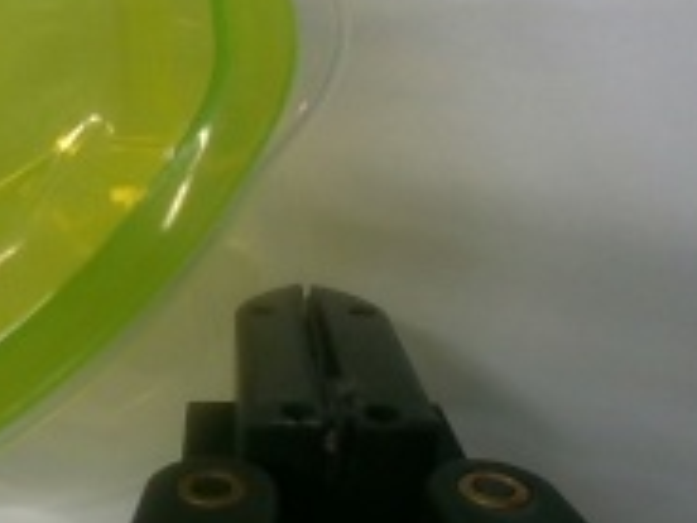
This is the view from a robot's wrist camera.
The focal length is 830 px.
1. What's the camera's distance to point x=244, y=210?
13.0 centimetres
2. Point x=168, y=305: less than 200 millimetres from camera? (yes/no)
Yes
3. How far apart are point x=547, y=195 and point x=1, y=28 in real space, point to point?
11.3 centimetres
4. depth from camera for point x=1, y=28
16.6 centimetres
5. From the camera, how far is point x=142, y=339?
12.0 centimetres
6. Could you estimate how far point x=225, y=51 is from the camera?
13.6 centimetres
